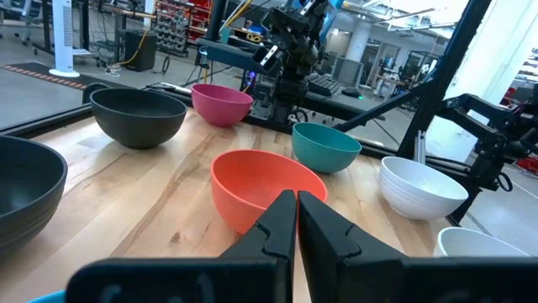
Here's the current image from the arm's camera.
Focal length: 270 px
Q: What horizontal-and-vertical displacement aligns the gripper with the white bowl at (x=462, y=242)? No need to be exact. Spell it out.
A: Right twenty-three centimetres; down sixteen centimetres.
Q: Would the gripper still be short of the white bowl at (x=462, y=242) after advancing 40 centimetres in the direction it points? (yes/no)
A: No.
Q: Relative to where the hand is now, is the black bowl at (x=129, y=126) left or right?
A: Left.
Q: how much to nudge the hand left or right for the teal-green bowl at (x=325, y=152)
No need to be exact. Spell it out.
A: Right nine centimetres.
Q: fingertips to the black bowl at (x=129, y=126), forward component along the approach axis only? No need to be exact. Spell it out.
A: Thirty centimetres.
